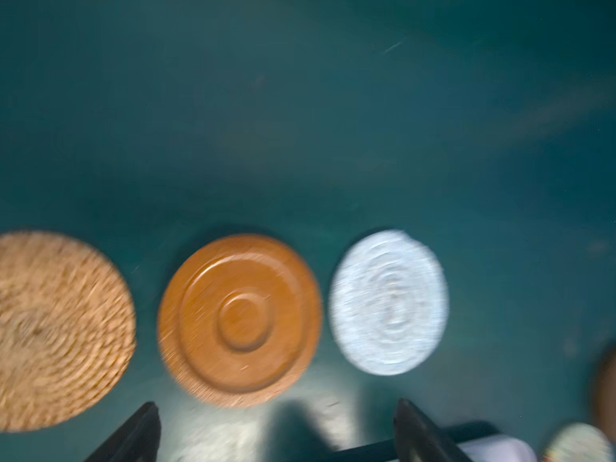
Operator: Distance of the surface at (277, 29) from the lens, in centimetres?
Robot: 20.3 centimetres
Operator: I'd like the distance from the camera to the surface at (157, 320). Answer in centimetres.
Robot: 15.9 centimetres
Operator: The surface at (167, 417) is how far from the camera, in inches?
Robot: 6.2 inches
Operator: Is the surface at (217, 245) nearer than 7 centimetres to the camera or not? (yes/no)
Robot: no
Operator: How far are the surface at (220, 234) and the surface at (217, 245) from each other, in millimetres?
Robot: 11 millimetres
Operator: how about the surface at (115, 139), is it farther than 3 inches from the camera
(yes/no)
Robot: yes
